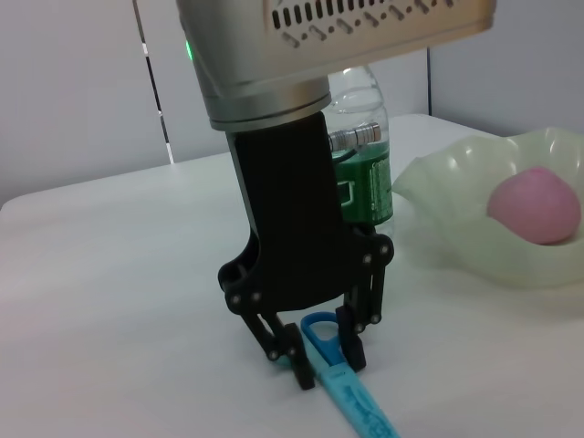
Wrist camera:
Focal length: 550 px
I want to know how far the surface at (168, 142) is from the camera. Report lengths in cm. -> It's about 77.5cm away.
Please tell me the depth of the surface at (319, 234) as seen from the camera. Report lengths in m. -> Its depth is about 0.256m.
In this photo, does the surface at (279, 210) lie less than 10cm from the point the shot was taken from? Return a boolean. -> False
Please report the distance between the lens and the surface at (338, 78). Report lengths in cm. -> Estimated at 39.2cm.
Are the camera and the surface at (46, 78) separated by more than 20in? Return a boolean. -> True
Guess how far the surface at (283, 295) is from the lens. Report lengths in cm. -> 26.5cm.
